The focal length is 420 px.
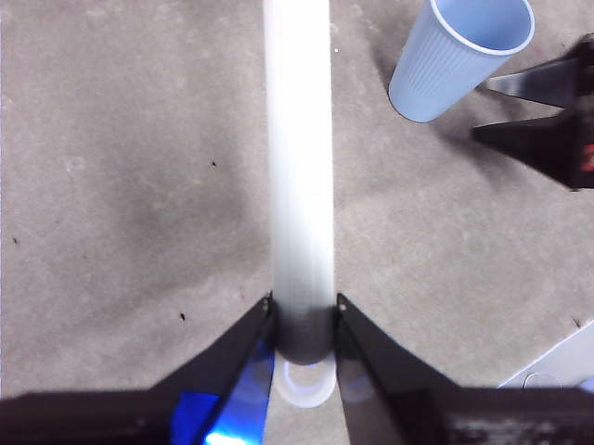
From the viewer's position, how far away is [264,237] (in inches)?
12.74

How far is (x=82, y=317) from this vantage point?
280 mm

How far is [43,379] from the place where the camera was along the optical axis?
0.864 feet

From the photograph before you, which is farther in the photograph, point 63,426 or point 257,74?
point 257,74

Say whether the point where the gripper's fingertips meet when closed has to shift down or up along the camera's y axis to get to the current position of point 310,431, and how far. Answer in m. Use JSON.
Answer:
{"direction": "down", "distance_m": 0.113}

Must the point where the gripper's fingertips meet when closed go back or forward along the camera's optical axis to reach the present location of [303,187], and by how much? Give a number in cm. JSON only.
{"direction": "back", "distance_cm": 2.0}

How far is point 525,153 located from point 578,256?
0.140 metres

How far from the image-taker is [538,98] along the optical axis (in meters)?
0.383

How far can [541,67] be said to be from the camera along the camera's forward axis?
37.5 cm

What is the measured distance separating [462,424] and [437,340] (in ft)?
0.959

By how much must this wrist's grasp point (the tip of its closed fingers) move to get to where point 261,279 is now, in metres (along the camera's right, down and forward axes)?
(-0.032, 0.015, 0.179)

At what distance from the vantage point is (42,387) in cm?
26.2

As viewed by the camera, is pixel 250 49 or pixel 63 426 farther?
pixel 250 49

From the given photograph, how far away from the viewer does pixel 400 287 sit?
1.094 feet

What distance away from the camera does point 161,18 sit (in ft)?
1.241

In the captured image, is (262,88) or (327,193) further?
(262,88)

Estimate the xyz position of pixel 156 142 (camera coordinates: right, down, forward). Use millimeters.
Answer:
(-117, -64, 335)

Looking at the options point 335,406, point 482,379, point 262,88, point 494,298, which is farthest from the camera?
point 262,88

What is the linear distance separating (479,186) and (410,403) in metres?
0.354

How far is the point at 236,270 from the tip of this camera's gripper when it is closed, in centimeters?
18.5

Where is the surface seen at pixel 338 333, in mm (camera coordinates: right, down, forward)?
(9, 30, 114)

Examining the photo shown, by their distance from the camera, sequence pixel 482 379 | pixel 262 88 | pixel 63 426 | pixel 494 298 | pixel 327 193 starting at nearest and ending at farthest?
pixel 63 426 < pixel 327 193 < pixel 482 379 < pixel 494 298 < pixel 262 88

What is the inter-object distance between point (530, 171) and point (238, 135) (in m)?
0.276

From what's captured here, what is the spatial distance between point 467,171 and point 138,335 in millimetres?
306

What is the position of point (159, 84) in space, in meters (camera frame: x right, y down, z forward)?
(-0.121, -0.116, 0.354)

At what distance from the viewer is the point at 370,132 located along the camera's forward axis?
0.381m

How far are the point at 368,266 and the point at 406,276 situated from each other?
0.106ft
